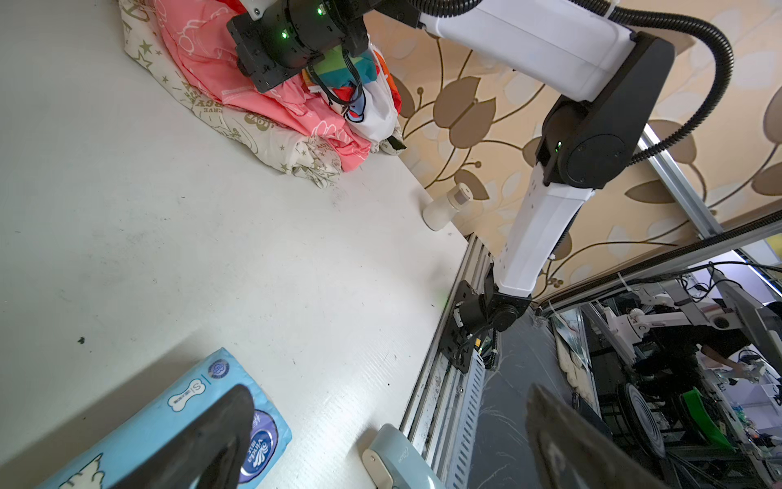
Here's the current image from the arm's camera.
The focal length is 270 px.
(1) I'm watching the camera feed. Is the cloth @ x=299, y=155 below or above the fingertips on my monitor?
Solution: Above.
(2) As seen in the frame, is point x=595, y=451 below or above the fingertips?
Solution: Below.
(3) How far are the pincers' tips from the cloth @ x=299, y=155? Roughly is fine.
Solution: 38 centimeters.
